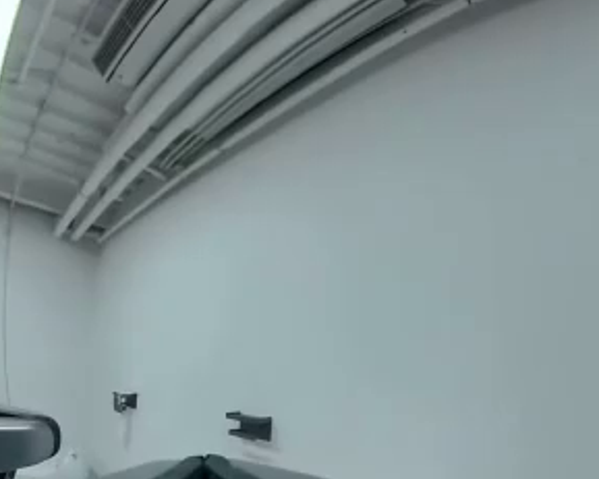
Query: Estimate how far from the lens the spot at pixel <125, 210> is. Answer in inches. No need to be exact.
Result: The z-distance from the camera to the spot at pixel <125, 210> is 91 in.
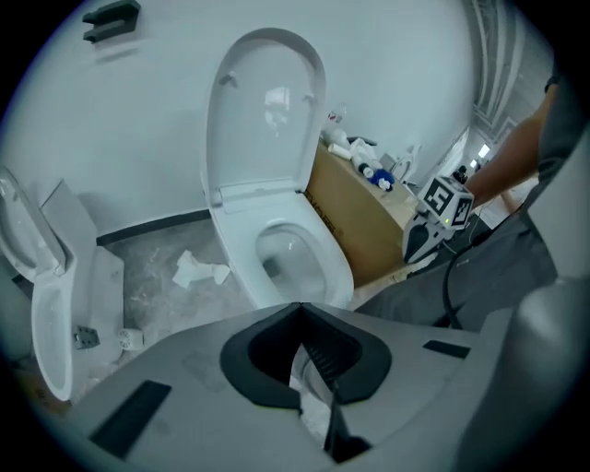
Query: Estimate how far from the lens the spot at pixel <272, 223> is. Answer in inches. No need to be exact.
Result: The z-distance from the camera to the spot at pixel <272, 223> is 19 in.
